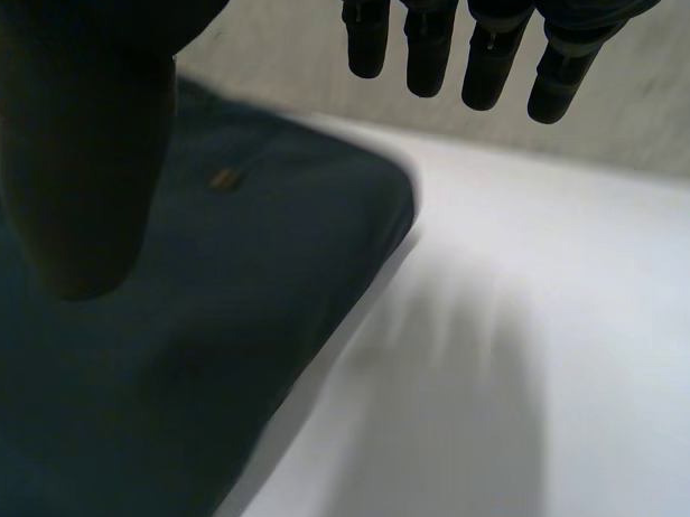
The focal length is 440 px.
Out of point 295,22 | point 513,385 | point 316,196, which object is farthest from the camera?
point 295,22

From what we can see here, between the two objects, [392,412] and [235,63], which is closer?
[392,412]

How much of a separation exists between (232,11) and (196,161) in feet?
1.769

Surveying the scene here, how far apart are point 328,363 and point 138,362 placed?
8.2cm

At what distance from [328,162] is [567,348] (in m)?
0.168

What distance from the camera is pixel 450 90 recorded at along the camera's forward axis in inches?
24.15

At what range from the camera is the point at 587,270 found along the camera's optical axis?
0.306 meters

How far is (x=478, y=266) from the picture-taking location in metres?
0.296

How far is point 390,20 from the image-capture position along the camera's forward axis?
1.985 ft

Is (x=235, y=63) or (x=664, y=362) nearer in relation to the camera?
(x=664, y=362)

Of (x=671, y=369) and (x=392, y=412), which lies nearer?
(x=392, y=412)

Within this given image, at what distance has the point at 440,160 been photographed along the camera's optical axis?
52.3cm

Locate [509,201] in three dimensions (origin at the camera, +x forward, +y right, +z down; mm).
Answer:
(414, 154, -53)

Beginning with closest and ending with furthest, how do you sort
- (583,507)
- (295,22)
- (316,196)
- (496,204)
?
1. (583,507)
2. (316,196)
3. (496,204)
4. (295,22)

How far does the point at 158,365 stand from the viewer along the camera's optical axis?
0.158 m

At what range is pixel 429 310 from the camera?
0.248 m

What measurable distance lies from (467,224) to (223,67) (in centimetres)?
56.2

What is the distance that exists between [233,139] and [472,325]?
0.185m

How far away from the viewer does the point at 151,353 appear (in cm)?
16.0

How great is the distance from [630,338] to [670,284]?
0.089m

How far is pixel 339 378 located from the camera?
0.197 meters

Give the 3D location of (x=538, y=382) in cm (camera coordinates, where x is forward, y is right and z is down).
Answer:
(20.5, 9.0, 5.8)

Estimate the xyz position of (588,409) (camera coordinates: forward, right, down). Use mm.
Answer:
(194, 107, 66)
